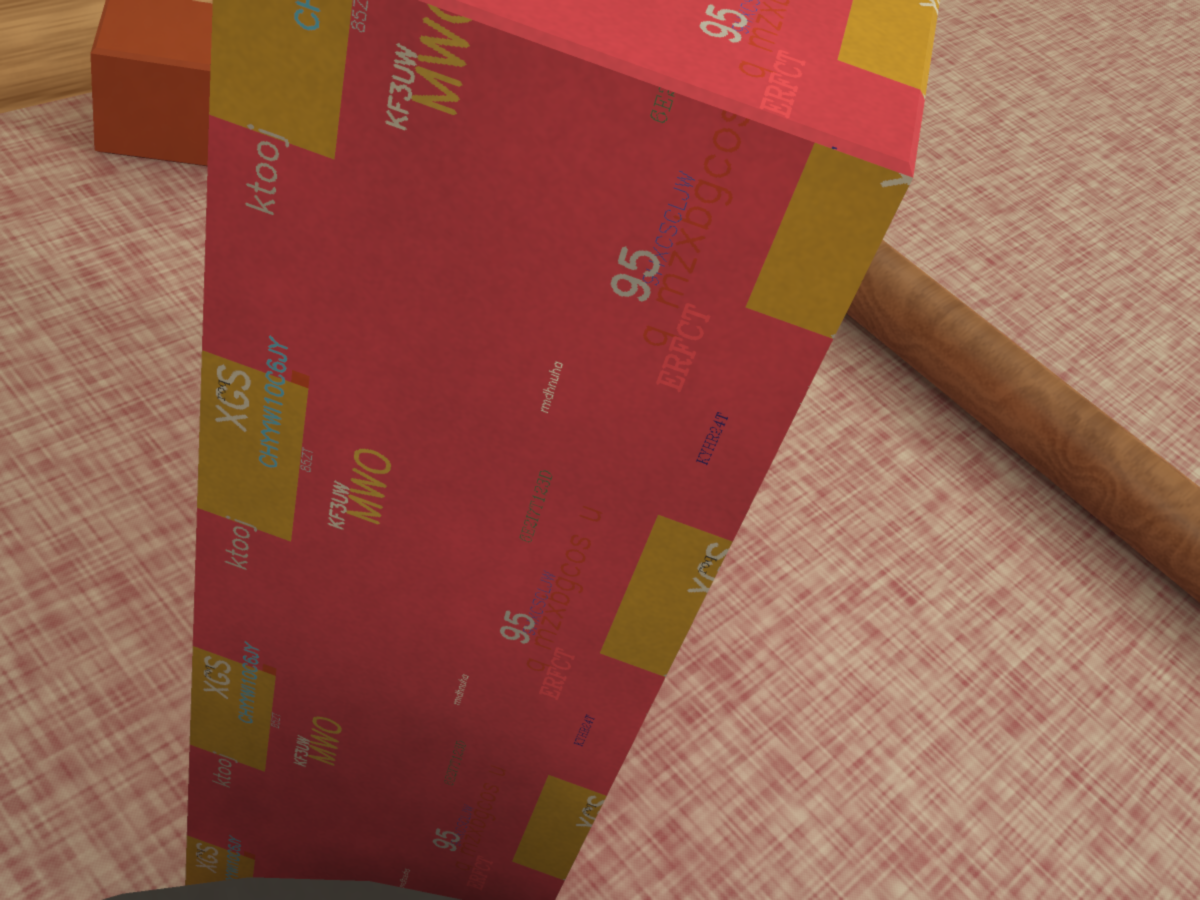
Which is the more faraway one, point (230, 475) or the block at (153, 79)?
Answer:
the block at (153, 79)
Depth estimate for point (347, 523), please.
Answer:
around 17 cm
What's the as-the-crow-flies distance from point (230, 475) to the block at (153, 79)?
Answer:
around 25 cm
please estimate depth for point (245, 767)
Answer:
around 21 cm
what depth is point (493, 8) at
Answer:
around 12 cm
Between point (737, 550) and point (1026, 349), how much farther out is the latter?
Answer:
around 9 cm
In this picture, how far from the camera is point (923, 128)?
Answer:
around 52 cm
